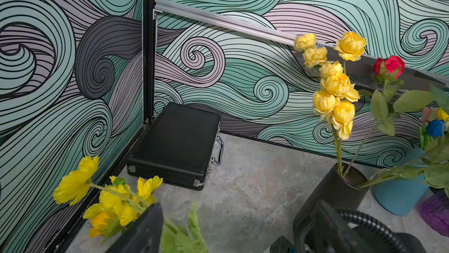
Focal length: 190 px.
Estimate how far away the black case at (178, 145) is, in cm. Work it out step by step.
Actual size ≈ 21.1 cm
Opposite edges: (141, 136), (211, 153)
Size in pixels = √((211 − 141)² + (153 − 136)²) = 72 px
Depth = focal length × actual size ÷ size in pixels = 190 × 21.1 ÷ 72 = 55.7 cm
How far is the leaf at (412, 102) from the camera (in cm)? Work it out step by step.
Actual size ≈ 4.0 cm
Opposite edges: (411, 90), (414, 111)
Size in pixels = √((414 − 411)² + (111 − 90)²) = 21 px
Depth = focal length × actual size ÷ size in pixels = 190 × 4.0 ÷ 21 = 36.2 cm
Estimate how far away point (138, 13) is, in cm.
56.5
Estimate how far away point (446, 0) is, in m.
0.573
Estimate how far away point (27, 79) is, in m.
0.290
